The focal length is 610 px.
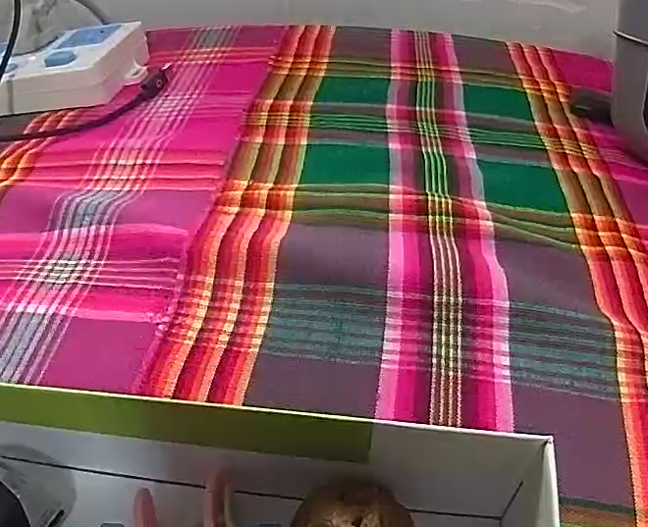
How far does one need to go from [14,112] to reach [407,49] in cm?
23.7

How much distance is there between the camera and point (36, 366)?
0.562ft

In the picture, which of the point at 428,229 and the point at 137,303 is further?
the point at 428,229

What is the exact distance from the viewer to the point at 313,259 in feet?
0.670

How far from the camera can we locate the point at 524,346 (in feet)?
0.582

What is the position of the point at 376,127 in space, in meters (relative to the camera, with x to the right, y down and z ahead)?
(0.026, -0.064, 0.280)

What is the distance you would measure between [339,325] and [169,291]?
58mm

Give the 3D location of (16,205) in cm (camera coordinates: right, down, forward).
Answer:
(-13.0, -3.0, 23.8)

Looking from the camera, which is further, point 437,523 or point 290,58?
point 290,58

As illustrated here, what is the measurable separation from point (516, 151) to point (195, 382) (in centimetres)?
18.2

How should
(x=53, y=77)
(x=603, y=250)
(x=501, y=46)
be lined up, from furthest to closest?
(x=501, y=46)
(x=53, y=77)
(x=603, y=250)

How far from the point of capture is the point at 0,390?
12.2cm

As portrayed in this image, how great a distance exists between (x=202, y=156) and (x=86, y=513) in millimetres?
169

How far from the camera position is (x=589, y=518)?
0.135 metres

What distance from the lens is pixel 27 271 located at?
20.7cm

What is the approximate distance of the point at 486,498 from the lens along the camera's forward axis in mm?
127

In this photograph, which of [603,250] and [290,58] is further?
[290,58]

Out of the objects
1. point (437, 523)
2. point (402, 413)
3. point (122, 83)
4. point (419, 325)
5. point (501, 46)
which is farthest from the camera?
point (501, 46)

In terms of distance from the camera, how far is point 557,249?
0.702 feet

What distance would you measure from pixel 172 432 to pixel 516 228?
0.153 m

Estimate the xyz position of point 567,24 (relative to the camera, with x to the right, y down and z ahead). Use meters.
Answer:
(0.201, -0.196, 0.431)

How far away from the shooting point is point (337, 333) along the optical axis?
0.181 m

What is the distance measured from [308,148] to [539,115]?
126 mm
